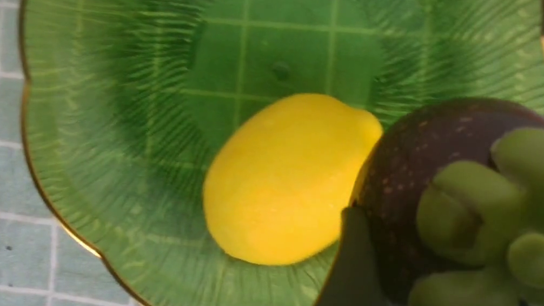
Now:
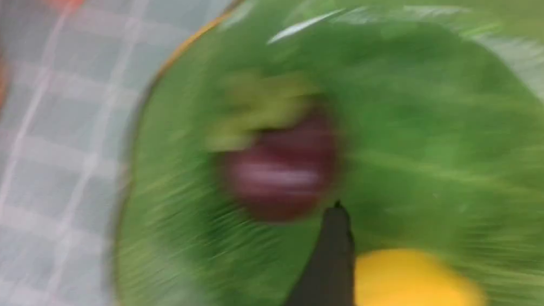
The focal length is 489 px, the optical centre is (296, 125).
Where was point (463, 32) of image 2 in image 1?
out of view
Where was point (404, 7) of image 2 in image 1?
out of view
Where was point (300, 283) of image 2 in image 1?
on the gripper
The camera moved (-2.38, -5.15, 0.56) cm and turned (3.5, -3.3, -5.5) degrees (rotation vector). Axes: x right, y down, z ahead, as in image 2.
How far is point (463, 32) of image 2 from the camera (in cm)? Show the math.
Match in image 1: out of view, so can't triangulate
Depth by eye ≈ 24.0 cm
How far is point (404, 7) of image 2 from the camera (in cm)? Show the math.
Match in image 1: out of view, so can't triangulate
Depth by eye ≈ 24.2 cm
